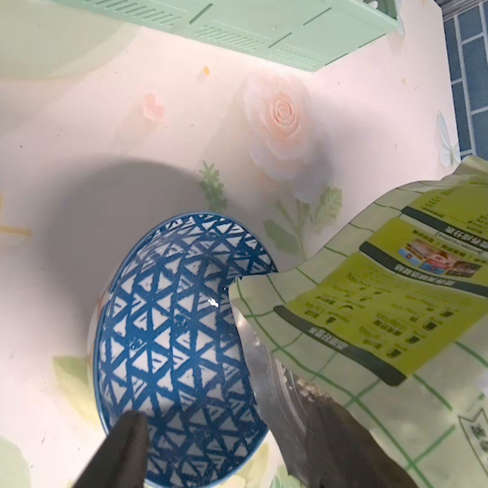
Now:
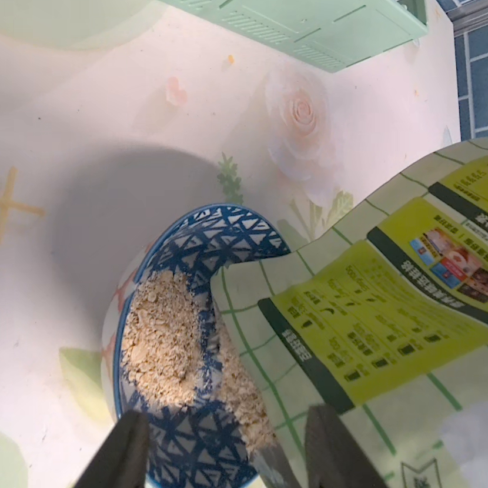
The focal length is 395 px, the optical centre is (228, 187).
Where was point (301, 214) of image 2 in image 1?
[288, 213]
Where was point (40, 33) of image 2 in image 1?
[16, 67]
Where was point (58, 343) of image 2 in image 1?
[51, 352]
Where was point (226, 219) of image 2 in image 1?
[200, 225]
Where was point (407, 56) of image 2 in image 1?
[393, 46]
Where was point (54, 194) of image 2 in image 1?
[39, 215]
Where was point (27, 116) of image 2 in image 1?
[9, 146]
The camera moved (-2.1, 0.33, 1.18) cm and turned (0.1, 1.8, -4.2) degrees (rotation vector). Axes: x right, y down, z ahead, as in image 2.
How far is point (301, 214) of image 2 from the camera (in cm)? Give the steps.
Match in image 1: (288, 213)
Lens distortion: small
Corrected for the turn = (288, 213) rotated by (-0.1, -1.8, 4.2) degrees = (273, 217)
Parallax in x = 273 - 301 = -28 px
Pixels from centre = 273 - 228 = 45 px
Depth = (focal length * move right - pixels from centre * move ahead) / parallax = (395 * (-2.1) - 45 * 1.18) / (-28) = (-829.5 - 53.1) / (-28) = -882.6 / (-28) = 31.5 cm
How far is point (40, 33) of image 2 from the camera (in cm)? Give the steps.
Match in image 1: (16, 67)
Lens distortion: small, but non-square pixels can throw off triangulation
Depth ~ 18.9 cm
